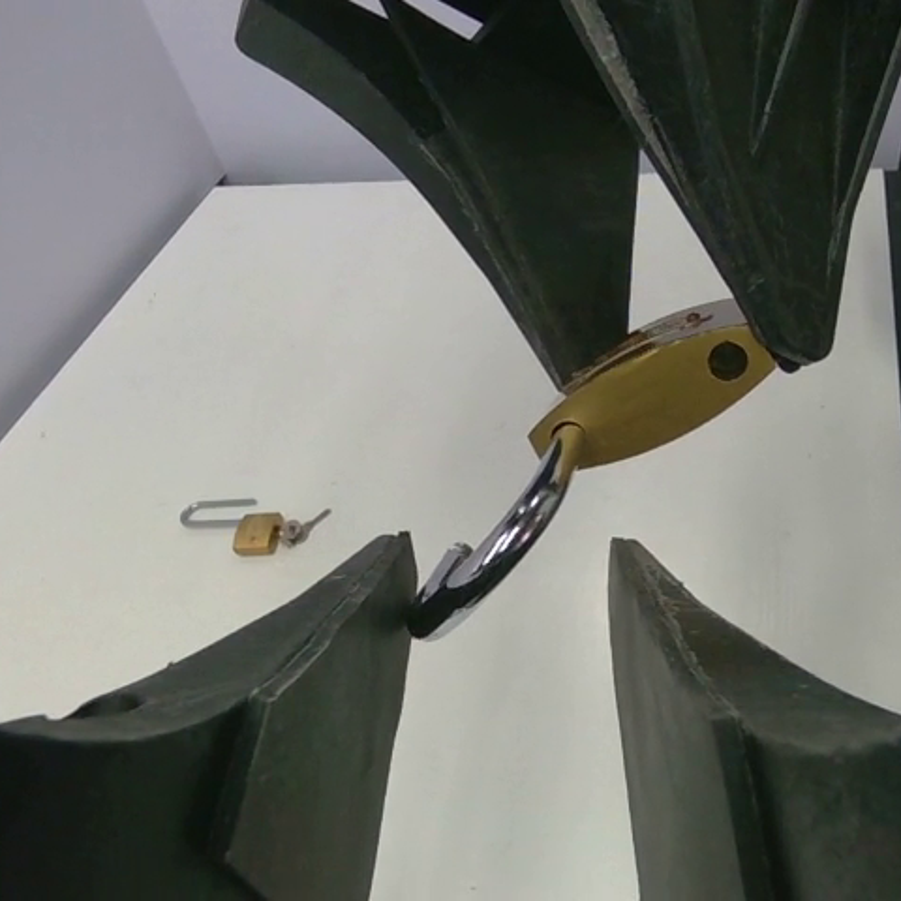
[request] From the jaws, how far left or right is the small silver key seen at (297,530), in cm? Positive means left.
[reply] 16.0
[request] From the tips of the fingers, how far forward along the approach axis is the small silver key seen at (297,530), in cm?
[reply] 22.5
